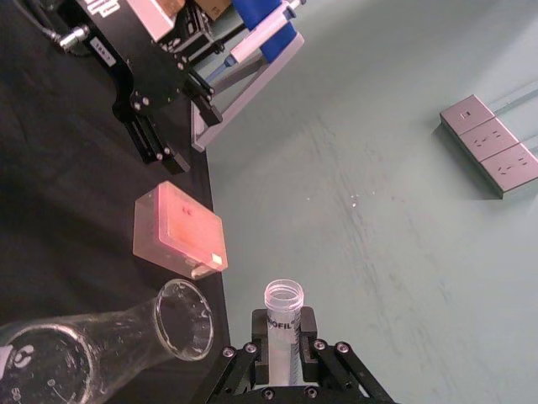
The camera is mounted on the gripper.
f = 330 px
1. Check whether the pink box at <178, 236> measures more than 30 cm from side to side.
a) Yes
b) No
b)
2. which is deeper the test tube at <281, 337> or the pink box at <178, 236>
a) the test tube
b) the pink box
b)
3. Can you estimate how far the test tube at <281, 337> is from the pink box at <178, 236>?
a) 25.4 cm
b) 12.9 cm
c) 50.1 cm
a)
